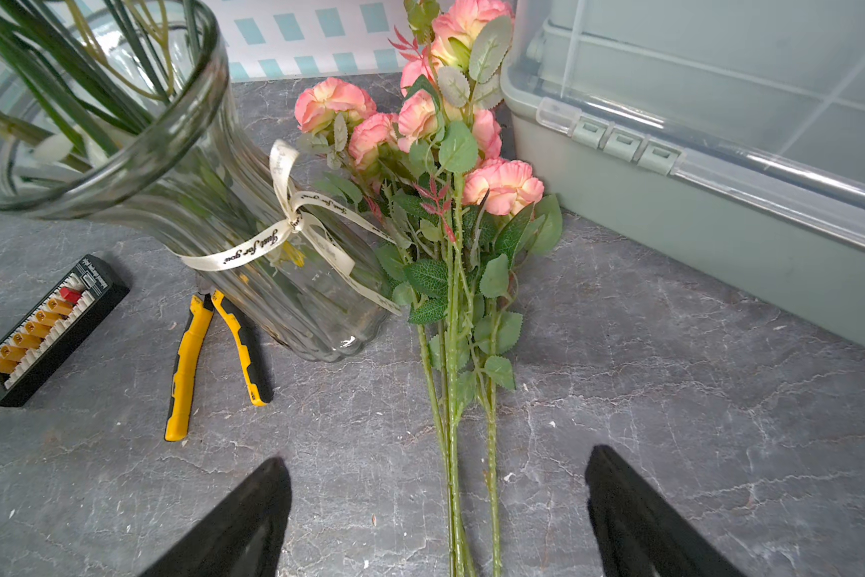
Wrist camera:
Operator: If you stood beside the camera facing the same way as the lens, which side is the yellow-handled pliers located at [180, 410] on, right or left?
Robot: left
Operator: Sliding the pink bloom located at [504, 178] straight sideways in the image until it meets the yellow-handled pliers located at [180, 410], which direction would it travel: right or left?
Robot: left
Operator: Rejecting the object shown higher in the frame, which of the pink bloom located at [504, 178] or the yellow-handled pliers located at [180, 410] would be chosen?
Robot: the yellow-handled pliers
